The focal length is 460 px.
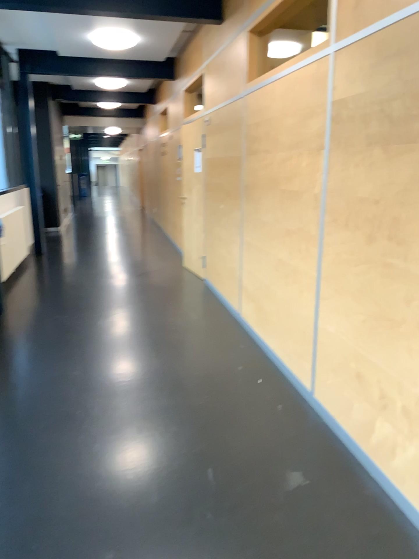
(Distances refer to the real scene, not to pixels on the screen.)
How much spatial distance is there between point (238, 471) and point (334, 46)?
2.14 m

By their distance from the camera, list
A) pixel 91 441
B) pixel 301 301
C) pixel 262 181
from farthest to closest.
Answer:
pixel 262 181 > pixel 301 301 > pixel 91 441

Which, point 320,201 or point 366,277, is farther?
point 320,201

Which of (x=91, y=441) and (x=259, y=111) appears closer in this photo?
(x=91, y=441)

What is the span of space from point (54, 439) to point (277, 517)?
129cm

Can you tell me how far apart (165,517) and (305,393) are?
4.29 ft

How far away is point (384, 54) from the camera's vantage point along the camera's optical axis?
6.64 ft

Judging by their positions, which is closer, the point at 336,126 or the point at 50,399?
the point at 336,126

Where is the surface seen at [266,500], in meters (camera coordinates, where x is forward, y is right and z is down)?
(2.09, 0.26, 1.02)

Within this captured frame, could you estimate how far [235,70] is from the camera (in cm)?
391

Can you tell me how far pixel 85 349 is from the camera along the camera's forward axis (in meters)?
3.77

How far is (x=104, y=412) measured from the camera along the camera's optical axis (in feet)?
9.24

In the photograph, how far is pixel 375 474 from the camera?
2.17 m

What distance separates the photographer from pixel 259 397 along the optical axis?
303cm

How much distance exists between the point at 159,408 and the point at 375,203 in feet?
5.72

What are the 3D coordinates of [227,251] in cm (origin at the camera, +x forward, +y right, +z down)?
(444, 18, -21)

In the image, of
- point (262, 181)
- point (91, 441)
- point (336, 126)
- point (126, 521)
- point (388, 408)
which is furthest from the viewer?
point (262, 181)

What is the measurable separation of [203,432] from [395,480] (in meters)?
1.02

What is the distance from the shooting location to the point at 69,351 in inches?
147

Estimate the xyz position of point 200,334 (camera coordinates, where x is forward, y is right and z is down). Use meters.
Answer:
(4.10, -0.07, 0.54)

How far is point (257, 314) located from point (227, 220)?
1151 mm

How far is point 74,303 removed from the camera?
4949 millimetres

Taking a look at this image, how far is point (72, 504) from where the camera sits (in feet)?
6.73
